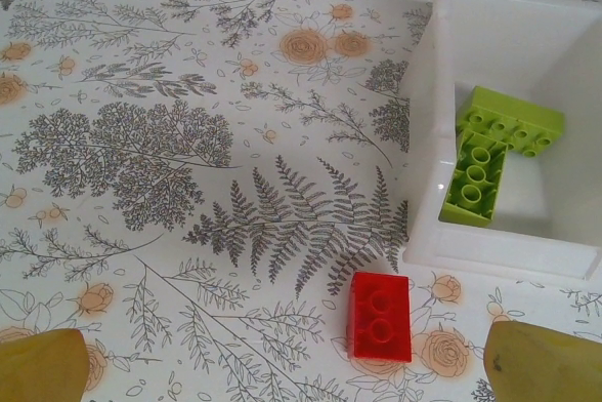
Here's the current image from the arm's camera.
**In the camera view, which side of the red two-stud brick near (380, 311), right or left, faces away from the gripper?**
Right

**If the picture were mirrored top-to-bottom, would the red two-stud brick near (380, 311) then sit nearer the bottom edge than the lime green lego near (523, 124)?**
No

**Dragging a cursor across the photo from the left edge to the right edge, which would it pass first, the red two-stud brick near (380, 311) or the lime green lego near (523, 124)?**
The red two-stud brick

**Which side should I shove the lime green lego near (523, 124) from, left or right, so it slides out of the frame across the closer side edge?**
Left

